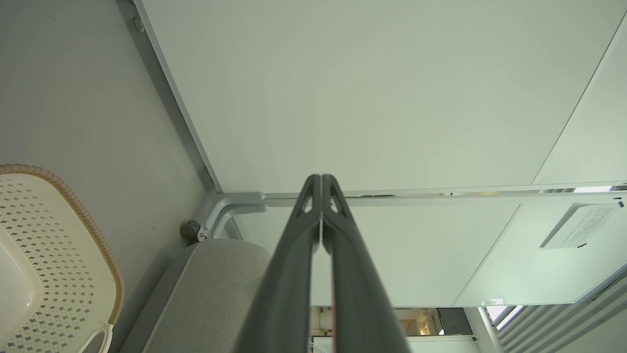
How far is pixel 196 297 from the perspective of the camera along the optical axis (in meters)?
0.578

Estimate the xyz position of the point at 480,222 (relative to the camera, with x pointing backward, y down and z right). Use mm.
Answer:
(-930, 210, 654)

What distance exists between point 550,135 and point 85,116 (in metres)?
1.192

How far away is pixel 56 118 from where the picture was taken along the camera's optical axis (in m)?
0.419

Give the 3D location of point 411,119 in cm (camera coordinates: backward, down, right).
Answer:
(-69.1, -14.3, 28.1)

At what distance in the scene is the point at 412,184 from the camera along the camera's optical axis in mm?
837

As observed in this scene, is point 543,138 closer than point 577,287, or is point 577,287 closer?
point 543,138

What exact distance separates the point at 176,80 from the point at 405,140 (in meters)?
0.681

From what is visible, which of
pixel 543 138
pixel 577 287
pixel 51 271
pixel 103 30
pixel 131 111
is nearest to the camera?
pixel 51 271

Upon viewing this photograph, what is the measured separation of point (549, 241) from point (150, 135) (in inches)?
60.65

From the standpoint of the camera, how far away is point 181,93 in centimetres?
67.4

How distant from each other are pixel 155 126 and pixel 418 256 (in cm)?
113.3

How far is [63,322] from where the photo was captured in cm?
36.0

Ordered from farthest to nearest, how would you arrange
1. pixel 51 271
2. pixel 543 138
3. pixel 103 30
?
pixel 543 138 → pixel 103 30 → pixel 51 271

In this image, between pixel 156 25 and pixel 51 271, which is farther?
pixel 156 25

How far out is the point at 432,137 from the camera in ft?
2.367

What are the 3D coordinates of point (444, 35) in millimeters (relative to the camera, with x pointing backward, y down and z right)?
(-553, -315, 306)

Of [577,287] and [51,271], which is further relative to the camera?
[577,287]

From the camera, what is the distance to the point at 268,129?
73.2 centimetres

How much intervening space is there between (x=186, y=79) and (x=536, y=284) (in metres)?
1.807

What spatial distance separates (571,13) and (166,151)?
1.086 meters

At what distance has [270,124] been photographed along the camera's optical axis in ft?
2.358

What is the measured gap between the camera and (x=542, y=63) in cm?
56.9
